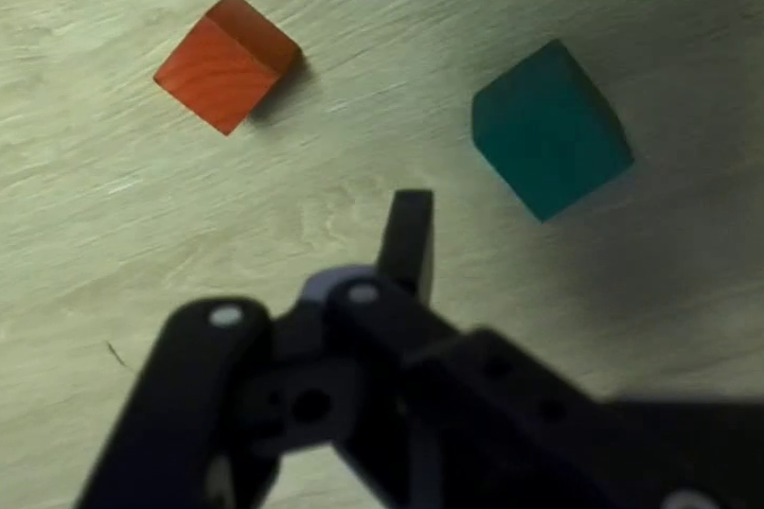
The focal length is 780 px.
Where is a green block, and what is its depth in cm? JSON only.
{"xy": [551, 133], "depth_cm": 31.9}
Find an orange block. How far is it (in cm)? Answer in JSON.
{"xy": [226, 67], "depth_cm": 32.3}
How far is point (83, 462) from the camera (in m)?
0.469
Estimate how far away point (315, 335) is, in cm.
11.3
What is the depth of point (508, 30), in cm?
35.1
